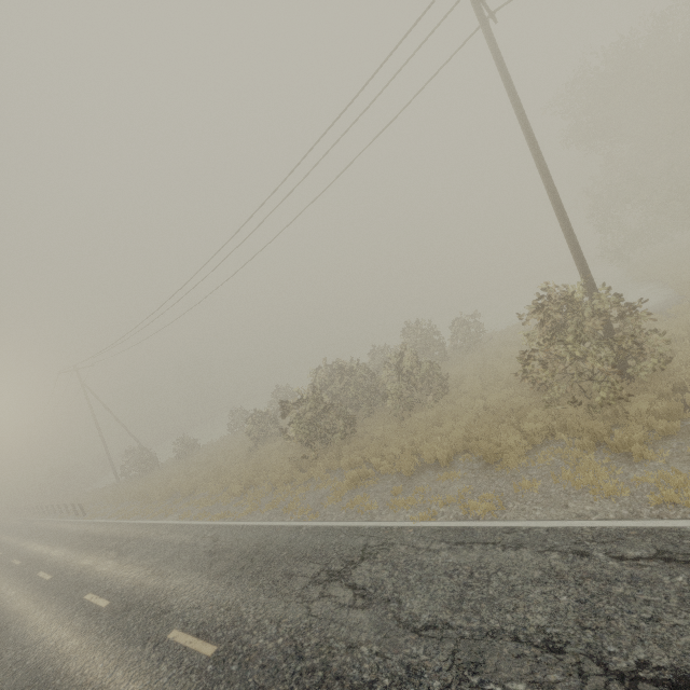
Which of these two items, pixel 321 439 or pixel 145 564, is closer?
pixel 145 564

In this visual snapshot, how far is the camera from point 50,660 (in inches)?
325

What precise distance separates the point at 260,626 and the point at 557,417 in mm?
8949

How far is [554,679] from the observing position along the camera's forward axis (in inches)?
147

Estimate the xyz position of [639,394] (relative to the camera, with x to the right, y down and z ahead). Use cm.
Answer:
(789, 131, 923)

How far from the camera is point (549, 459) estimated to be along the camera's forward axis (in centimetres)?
807

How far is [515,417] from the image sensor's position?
10.7 m

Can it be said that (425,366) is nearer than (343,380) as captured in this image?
Yes

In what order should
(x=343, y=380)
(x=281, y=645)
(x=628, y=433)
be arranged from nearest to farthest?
1. (x=281, y=645)
2. (x=628, y=433)
3. (x=343, y=380)

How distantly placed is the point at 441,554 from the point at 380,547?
1468 mm

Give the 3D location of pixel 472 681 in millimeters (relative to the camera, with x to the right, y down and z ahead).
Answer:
(1500, 3956, 4051)

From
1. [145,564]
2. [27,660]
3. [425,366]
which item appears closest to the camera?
[27,660]

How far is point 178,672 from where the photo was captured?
6137 mm

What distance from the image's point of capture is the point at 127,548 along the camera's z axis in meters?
13.7

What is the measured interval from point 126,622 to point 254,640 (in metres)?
4.66

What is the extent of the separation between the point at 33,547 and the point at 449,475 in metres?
26.2

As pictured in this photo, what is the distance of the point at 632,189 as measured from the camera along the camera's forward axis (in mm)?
25750

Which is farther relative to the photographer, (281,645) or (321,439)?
(321,439)

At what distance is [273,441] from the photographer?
2158 cm

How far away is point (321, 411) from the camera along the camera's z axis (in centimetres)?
1598

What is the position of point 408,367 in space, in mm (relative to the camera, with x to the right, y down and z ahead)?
(2959, 1037, 16188)

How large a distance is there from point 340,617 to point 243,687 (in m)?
1.70

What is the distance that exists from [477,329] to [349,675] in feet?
73.6
